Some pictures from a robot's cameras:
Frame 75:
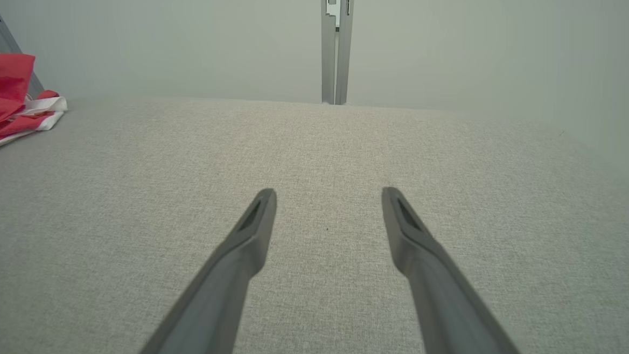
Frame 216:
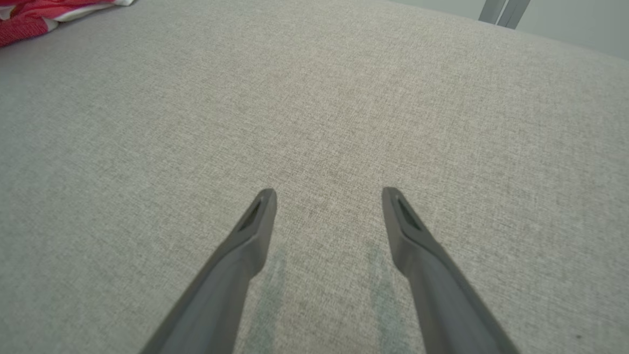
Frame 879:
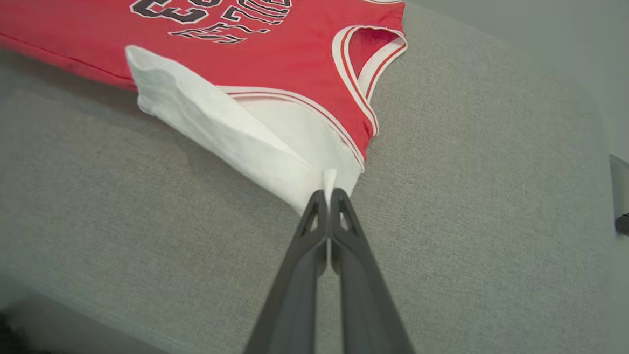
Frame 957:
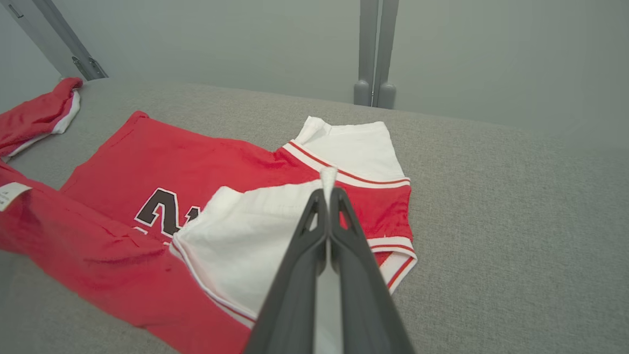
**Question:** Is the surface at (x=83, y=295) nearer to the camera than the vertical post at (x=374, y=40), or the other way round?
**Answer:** the surface at (x=83, y=295)

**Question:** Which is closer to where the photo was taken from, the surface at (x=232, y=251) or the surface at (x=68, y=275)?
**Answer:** the surface at (x=232, y=251)

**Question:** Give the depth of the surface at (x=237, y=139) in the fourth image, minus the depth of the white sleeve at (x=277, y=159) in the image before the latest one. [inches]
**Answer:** 9 in

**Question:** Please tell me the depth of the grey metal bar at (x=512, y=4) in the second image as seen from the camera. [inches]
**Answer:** 19 in

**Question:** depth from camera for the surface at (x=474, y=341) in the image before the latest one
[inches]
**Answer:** 10 in

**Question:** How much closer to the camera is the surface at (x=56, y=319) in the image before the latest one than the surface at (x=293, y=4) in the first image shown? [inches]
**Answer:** 17 in

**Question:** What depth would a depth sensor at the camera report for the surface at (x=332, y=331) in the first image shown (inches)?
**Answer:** 8 in

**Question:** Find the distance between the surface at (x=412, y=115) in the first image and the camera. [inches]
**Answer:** 18 in

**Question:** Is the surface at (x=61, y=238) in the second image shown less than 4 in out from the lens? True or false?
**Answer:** false

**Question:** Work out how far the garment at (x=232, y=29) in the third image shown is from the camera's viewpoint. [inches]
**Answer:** 11 in

